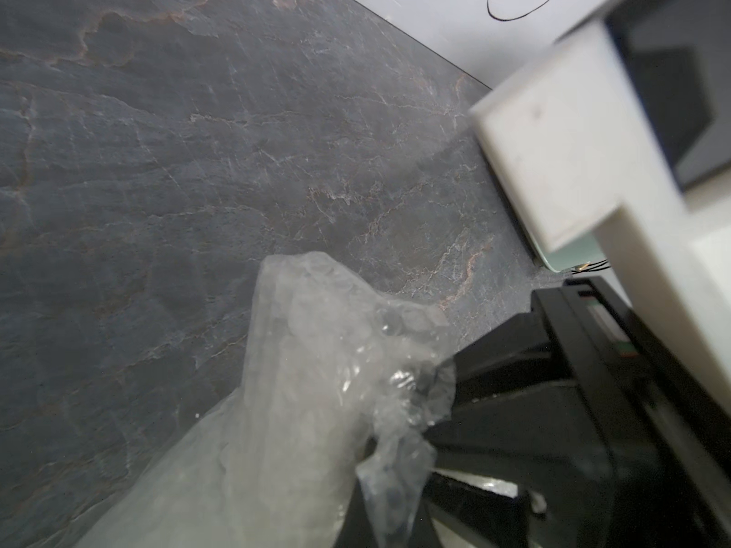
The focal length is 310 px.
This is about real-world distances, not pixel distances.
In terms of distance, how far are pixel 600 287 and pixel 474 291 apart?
0.228 metres

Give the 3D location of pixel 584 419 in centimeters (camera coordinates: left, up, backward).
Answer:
(-5.3, -3.3, -7.0)

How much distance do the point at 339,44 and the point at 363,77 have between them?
0.110ft

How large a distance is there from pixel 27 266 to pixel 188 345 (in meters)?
0.064

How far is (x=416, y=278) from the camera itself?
0.903ft

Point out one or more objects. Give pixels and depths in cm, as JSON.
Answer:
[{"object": "wrap", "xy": [389, 474], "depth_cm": 7.6}]

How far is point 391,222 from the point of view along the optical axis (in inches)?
10.79

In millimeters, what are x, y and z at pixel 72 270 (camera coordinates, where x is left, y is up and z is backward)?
(122, 1, -136)

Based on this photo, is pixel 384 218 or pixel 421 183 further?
pixel 421 183

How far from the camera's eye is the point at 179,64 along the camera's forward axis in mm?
190

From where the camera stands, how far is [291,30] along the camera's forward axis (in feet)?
0.847

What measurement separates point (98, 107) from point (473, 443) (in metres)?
0.213

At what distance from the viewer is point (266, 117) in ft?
0.719

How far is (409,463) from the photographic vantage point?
3.18 inches

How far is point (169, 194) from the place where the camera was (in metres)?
0.167

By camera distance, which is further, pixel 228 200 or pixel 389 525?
pixel 228 200

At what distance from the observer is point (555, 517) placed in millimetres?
74

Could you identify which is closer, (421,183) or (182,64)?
(182,64)
